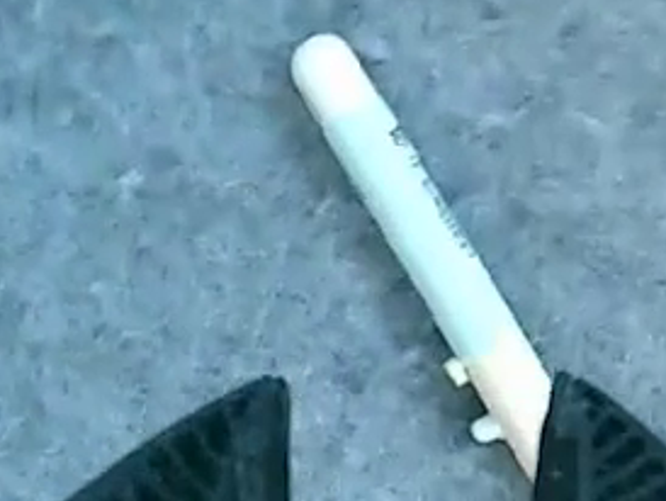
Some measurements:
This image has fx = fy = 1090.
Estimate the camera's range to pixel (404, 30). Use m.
0.199
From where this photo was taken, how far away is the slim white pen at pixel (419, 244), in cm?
19.1
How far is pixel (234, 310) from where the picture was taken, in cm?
20.0
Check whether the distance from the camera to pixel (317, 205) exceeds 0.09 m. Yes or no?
Yes.
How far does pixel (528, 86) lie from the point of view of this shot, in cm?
20.0
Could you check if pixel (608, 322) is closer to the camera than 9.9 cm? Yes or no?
No.
